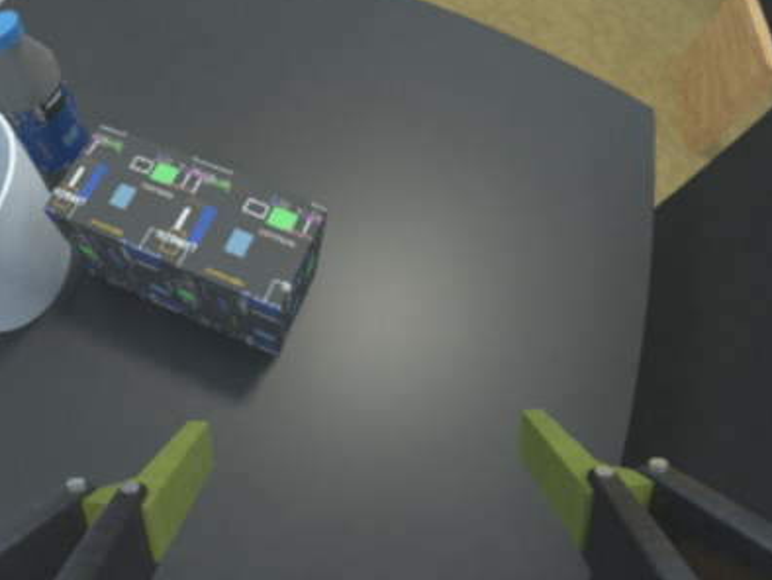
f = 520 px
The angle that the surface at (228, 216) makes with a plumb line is 90°.
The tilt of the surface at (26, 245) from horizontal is 88°.
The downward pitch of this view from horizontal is 66°.
